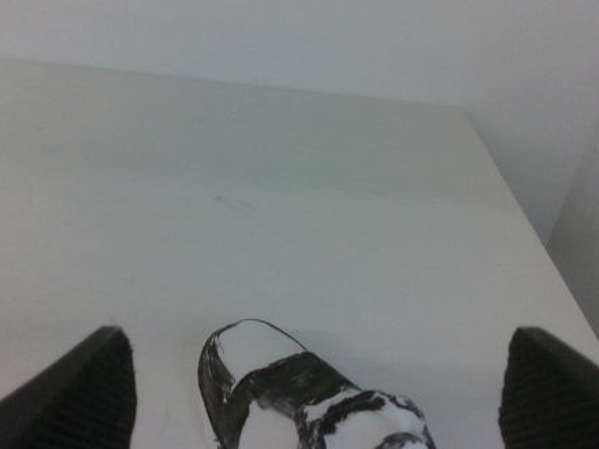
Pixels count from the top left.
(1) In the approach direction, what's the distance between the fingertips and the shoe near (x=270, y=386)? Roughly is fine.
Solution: ~0.10 m
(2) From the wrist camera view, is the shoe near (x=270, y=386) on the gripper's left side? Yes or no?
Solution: Yes
